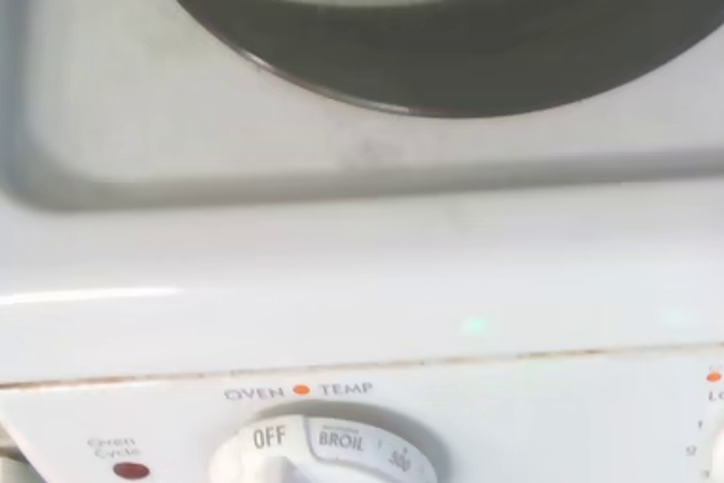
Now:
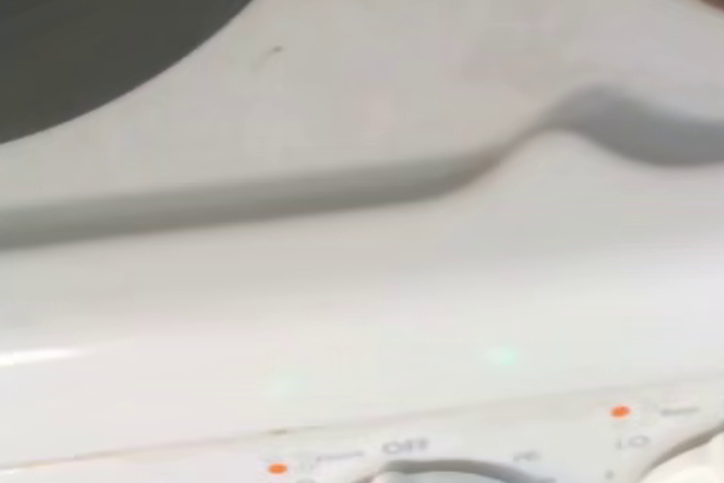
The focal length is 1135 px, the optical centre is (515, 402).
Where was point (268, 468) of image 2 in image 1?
[707, 375]
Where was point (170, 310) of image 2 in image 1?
[689, 237]
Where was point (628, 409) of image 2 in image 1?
out of view
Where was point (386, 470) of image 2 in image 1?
out of view
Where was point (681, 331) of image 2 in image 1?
out of view
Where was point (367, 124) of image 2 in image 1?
out of view
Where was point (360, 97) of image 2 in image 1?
out of view
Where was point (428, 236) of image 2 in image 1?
out of view
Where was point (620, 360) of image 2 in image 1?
out of view
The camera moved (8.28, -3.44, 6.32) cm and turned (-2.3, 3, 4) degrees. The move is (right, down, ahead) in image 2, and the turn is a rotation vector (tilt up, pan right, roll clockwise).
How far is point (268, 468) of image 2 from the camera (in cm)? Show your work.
Match in image 1: (707, 375)
Lens distortion: small
Without the rotation = (707, 375) rotated by (2.3, -3, -4) degrees = (643, 319)
Parallax in x = 643 − 268 = 375 px
Pixels from centre = 643 − 515 = 128 px
Depth = (focal length × move right − pixels from centre × move ahead) / parallax = (1135 × 8.28 − 128 × 6.32) / 375 = (9397.8 − 808.96) / 375 = 8588.84 / 375 = 22.9 cm
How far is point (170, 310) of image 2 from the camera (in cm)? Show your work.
Match in image 1: (689, 237)
Lens distortion: small
Without the rotation = (689, 237) rotated by (2.3, -3, -4) degrees = (616, 182)
Parallax in x = 616 − 170 = 446 px
Pixels from centre = 616 − 515 = 101 px
Depth = (focal length × move right − pixels from centre × move ahead) / parallax = (1135 × 8.28 − 101 × 6.32) / 446 = (9397.8 − 638.32) / 446 = 8759.48 / 446 = 19.6 cm
